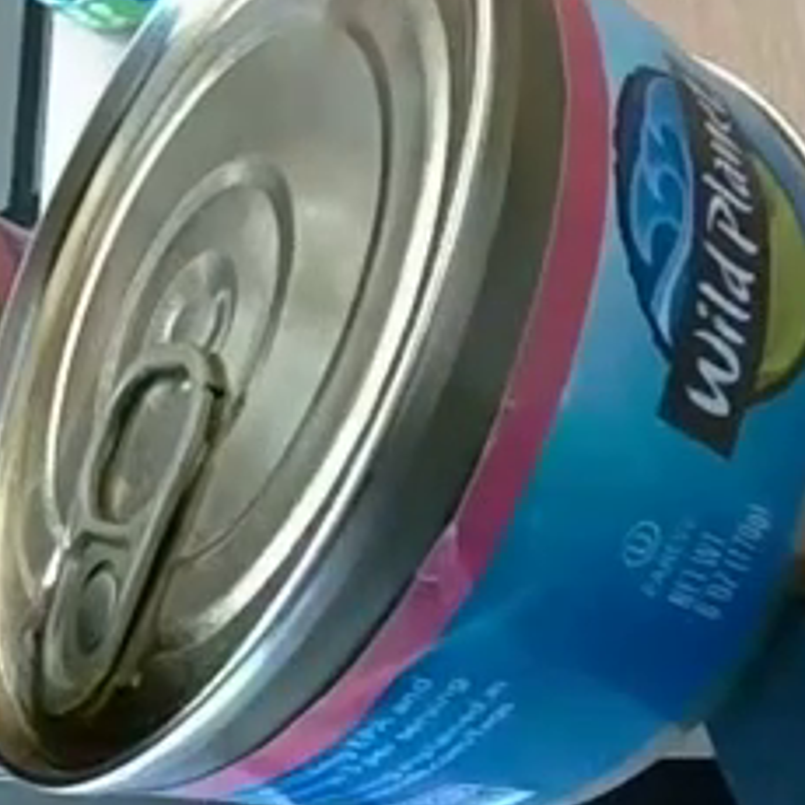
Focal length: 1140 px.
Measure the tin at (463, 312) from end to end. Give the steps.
Actual size ≈ 7.1 cm
Endpoints: (165, 790), (645, 21)
Apparent size = √((645 − 165)² + (790 − 21)²) = 907 px
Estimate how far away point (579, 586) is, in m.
0.08
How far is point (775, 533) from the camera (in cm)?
8.9
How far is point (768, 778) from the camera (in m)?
0.09
